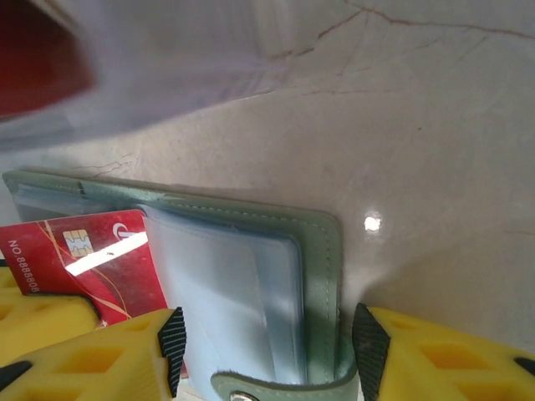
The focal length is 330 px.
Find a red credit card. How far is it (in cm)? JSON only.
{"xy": [94, 256], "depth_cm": 12.3}
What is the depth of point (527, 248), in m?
0.068
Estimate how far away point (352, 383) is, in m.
0.099
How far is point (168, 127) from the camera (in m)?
0.099
